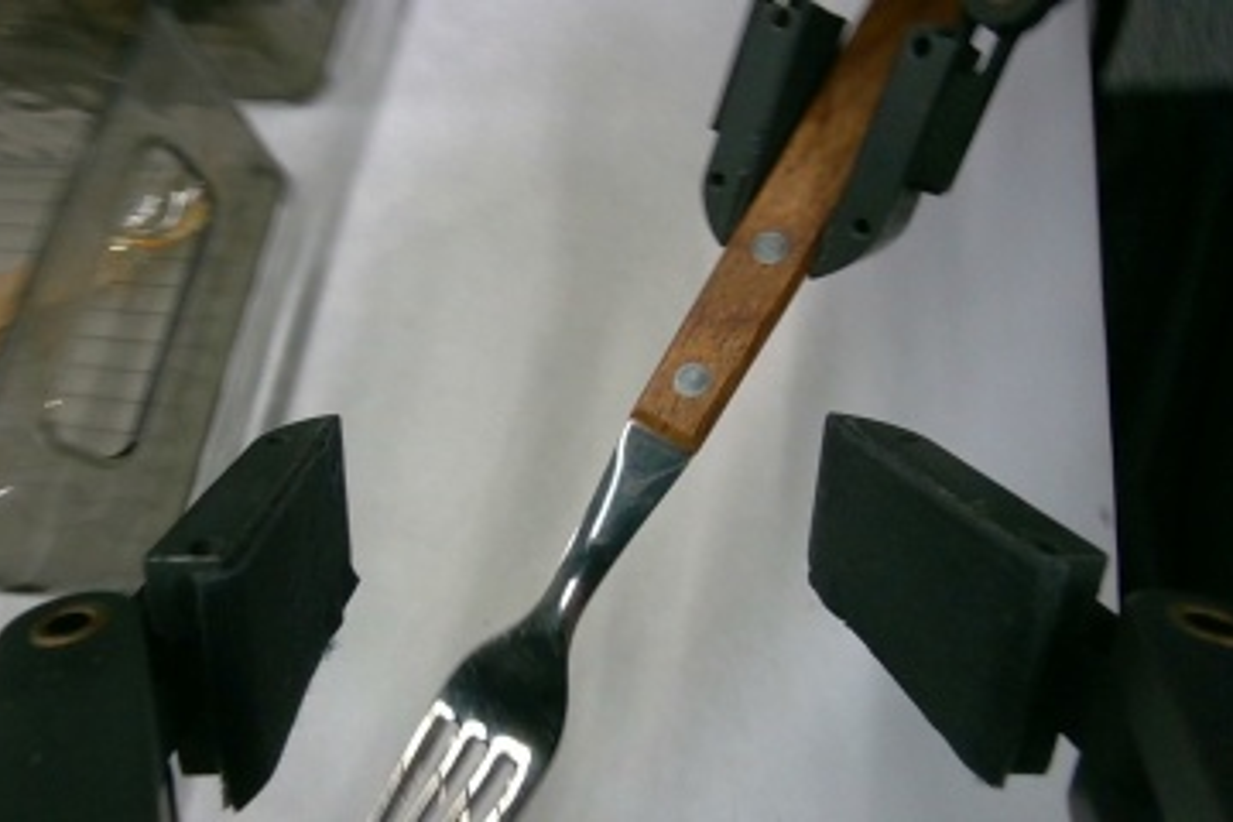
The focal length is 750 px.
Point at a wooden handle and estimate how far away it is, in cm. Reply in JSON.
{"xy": [748, 289], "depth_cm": 12.2}
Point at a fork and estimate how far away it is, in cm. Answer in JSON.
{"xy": [477, 755], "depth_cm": 11.4}
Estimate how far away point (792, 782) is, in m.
0.17
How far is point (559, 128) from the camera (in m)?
0.24
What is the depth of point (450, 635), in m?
0.19
